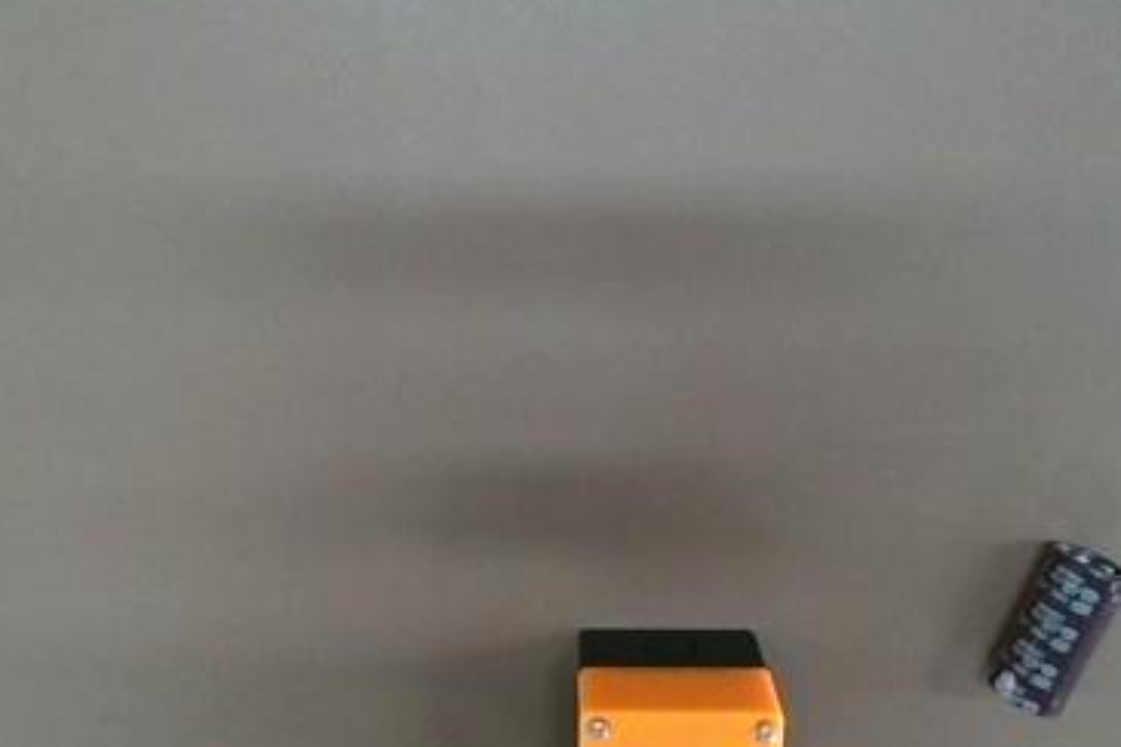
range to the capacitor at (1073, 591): 43.6 cm.
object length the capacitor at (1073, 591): 6.5 cm.
